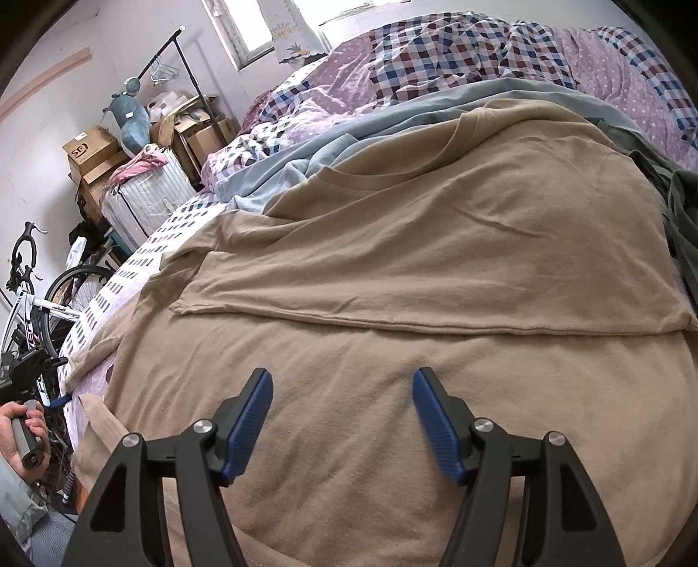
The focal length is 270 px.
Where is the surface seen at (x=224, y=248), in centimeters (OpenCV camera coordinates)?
(-14.4, -6.6, 29.7)

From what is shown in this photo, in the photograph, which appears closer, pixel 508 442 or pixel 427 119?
pixel 508 442

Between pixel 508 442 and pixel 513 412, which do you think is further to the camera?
pixel 513 412

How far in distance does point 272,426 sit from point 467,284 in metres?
0.132

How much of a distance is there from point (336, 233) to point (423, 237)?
85 mm

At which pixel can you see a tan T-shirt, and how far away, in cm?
(436, 262), 16.1 cm

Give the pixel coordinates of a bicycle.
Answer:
[35,301]

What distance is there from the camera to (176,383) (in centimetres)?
16.6

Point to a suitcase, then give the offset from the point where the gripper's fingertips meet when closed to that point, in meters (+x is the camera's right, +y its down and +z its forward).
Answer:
(148,196), offset (-0.902, -0.526, 0.798)

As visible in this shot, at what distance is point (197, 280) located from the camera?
26.5cm

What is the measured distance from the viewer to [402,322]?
0.149 m

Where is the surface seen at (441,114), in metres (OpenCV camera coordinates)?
(0.165, -0.322, 0.353)

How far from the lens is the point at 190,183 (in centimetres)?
114.1

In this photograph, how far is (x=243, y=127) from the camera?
2.957 feet

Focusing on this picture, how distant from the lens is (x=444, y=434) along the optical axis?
0.255 ft

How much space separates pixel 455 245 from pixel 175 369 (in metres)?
0.224

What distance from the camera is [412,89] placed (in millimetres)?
422

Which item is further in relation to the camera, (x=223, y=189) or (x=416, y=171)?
(x=223, y=189)

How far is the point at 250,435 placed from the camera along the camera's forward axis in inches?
3.34

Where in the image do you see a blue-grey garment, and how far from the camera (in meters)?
(306,148), 0.435 meters

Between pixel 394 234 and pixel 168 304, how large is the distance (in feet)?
0.810
